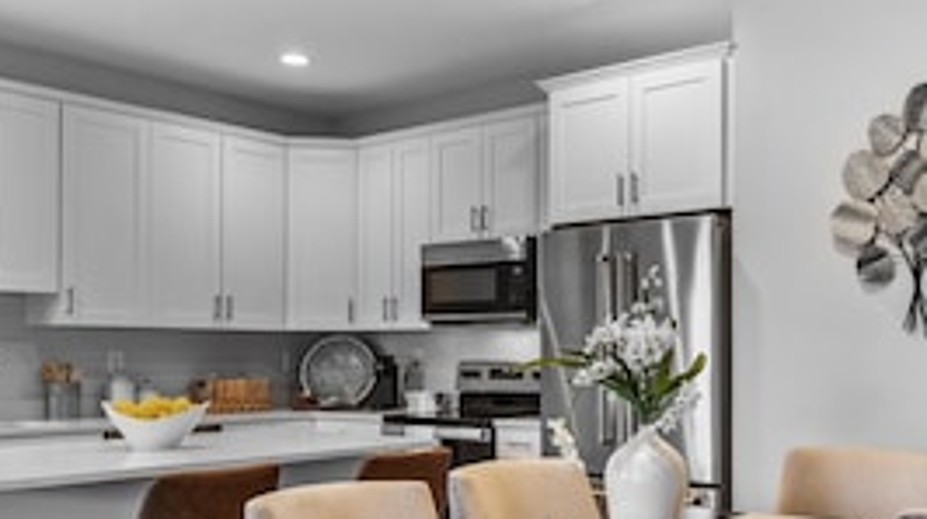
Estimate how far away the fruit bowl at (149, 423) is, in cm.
329.8
